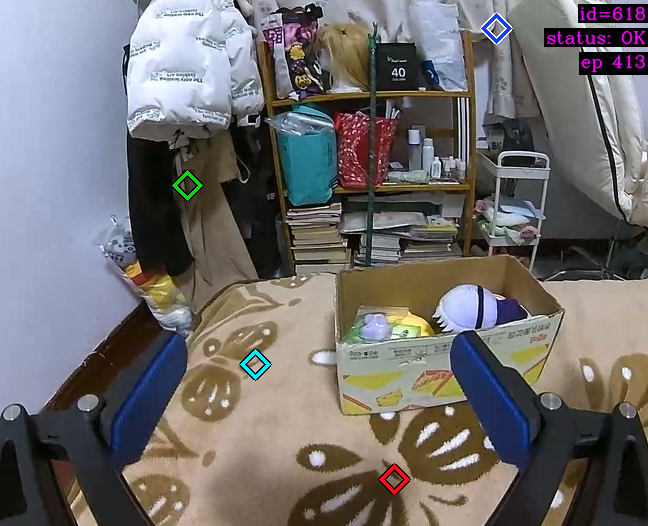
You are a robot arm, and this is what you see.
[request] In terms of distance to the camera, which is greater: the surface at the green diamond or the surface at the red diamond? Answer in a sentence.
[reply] In terms of distance to the camera, between the surface at the green diamond and the surface at the red diamond the larger belongs to the surface at the green diamond.
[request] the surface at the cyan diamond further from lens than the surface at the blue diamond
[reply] No.
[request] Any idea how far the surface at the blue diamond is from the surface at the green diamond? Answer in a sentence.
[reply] The surface at the green diamond lies at a distance from the surface at the blue diamond of about 126.2cm.
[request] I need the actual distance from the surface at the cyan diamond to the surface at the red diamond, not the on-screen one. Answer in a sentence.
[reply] From the surface at the cyan diamond to the surface at the red diamond it is 24.5cm.
